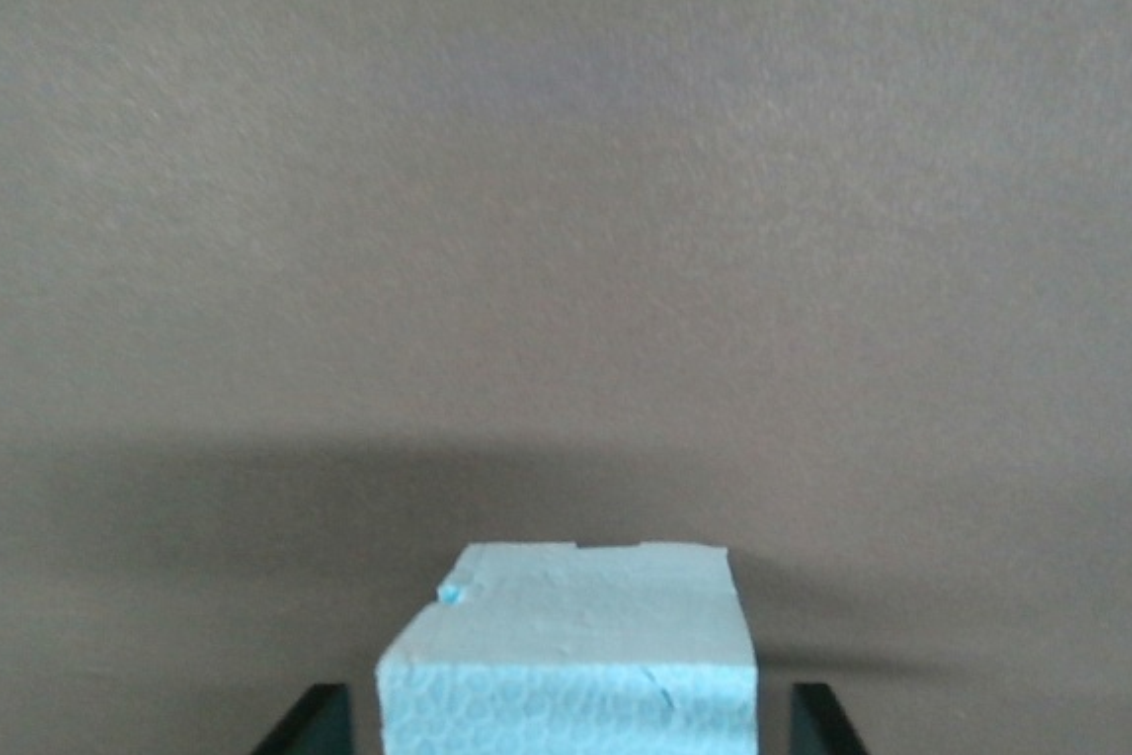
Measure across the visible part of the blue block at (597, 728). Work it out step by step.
Real size ≈ 5.6 cm
Edge pixels: (384, 728), (755, 728)
Size in the image = 755 - 384 = 371 px
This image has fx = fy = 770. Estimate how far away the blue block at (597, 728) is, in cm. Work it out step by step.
Depth = focal length · real size / size in the image = 770 · 5.6 / 371 = 11.6 cm
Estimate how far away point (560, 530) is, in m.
0.177
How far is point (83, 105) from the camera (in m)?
0.166
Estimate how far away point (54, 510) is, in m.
0.180
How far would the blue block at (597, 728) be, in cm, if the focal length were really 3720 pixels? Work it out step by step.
Depth = focal length · real size / size in the image = 3720 · 5.6 / 371 = 56.2 cm
